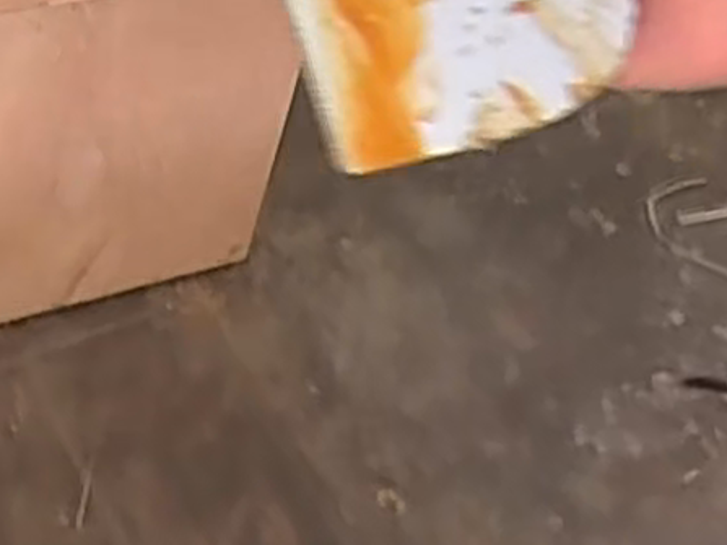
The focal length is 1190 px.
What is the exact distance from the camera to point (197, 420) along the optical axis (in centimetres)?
150.3

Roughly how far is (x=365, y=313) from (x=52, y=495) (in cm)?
49.1

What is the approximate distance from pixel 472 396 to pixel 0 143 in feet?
2.42

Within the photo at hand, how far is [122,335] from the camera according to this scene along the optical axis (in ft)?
5.08

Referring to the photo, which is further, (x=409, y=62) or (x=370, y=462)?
(x=370, y=462)

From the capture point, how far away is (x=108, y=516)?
1.39 meters

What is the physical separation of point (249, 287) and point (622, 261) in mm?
584

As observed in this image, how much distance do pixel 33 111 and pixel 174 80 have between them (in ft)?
0.53

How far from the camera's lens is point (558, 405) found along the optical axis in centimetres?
182.2

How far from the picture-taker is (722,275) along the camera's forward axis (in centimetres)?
195.1

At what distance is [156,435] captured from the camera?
147.1 cm

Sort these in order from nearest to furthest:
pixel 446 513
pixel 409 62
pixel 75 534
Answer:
pixel 409 62 → pixel 75 534 → pixel 446 513

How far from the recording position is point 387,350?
1657 millimetres

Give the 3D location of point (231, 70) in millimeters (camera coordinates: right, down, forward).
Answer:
(-144, -222, 1300)

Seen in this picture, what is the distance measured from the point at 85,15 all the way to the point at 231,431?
0.60 metres

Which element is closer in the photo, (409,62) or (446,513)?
(409,62)

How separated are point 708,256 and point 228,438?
2.731ft

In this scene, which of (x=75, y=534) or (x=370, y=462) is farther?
(x=370, y=462)

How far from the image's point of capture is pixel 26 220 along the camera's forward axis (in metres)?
1.32

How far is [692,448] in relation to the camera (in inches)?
67.07

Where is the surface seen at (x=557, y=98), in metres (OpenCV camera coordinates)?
(0.063, -0.059, 0.417)

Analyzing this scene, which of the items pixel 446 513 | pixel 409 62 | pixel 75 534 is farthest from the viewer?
pixel 446 513

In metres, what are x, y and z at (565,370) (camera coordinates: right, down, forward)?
(0.277, 0.136, 1.813)
